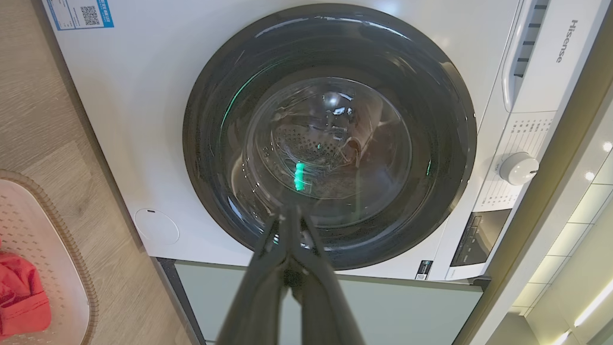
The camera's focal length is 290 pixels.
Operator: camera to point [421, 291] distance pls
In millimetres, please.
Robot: Point [421, 291] sits about 703 mm away.
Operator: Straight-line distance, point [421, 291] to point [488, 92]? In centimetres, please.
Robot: Best guess: 49.2 cm.
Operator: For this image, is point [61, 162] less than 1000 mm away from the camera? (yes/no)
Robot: yes
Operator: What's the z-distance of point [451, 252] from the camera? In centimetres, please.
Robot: The camera is 60.1 cm from point [451, 252].
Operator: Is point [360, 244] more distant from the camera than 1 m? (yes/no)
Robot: no
